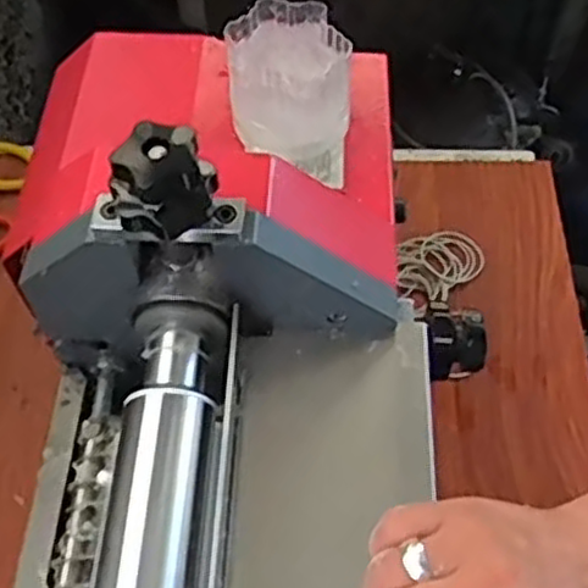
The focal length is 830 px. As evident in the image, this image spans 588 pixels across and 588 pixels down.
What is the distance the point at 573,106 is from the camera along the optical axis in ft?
4.161

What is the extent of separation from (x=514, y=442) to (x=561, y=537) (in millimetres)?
276

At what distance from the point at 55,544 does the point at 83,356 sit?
102mm

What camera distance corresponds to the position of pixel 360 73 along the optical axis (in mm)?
568

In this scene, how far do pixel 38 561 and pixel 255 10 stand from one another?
0.331 m

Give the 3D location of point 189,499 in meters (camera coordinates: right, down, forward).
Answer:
(-0.046, 0.092, 0.398)

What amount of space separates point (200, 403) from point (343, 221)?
0.436ft

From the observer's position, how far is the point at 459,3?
137.6 cm

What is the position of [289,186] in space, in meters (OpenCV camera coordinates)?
(-0.001, -0.059, 0.451)

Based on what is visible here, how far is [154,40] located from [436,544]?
38.7 centimetres

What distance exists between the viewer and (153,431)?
0.406 m

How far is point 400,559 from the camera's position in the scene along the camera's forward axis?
35.0 cm

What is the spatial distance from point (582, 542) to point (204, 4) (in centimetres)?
106.6

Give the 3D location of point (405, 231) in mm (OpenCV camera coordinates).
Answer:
(101, -57, 733)

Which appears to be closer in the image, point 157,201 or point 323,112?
point 157,201

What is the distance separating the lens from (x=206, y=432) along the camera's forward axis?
1.346ft

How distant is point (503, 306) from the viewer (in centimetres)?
68.1

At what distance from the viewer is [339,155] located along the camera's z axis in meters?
0.528

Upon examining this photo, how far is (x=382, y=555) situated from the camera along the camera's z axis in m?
0.355
